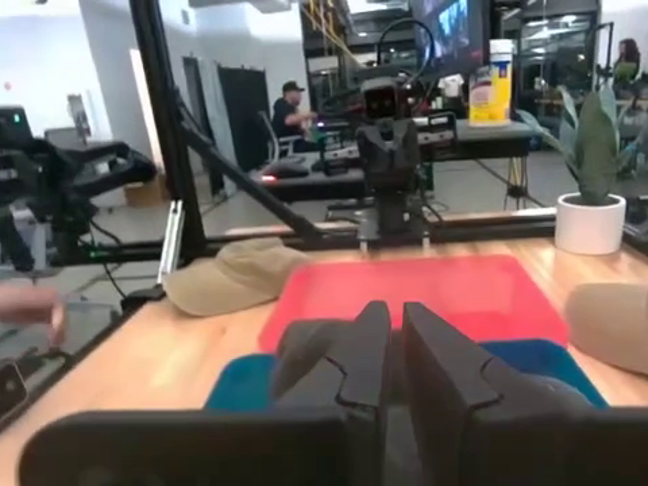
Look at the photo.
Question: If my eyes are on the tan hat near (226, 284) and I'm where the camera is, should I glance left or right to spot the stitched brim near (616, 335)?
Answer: Right

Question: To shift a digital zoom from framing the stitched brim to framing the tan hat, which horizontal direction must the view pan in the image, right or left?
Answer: Left

